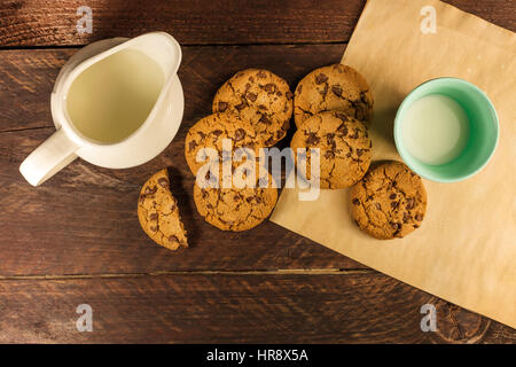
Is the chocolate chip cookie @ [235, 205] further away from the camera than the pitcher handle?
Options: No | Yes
Yes
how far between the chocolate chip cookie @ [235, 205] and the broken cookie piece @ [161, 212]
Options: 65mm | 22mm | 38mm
65mm
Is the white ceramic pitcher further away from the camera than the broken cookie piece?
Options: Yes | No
No
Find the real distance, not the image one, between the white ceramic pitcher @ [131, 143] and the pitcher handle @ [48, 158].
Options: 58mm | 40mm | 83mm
58mm
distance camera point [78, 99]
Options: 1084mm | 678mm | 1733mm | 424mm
424mm
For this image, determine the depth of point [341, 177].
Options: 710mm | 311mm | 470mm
470mm
